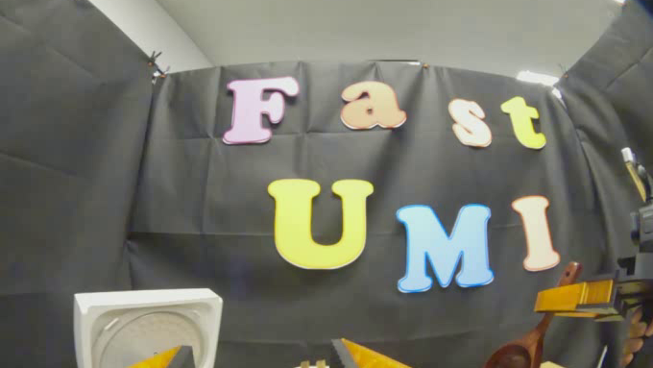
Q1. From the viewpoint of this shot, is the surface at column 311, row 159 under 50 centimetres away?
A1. no

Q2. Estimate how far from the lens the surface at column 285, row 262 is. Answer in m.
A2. about 0.940 metres

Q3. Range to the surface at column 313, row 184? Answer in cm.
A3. about 104.1 centimetres

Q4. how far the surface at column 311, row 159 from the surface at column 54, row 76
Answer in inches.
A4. about 37.0 inches

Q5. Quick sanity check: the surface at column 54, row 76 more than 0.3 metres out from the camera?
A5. yes

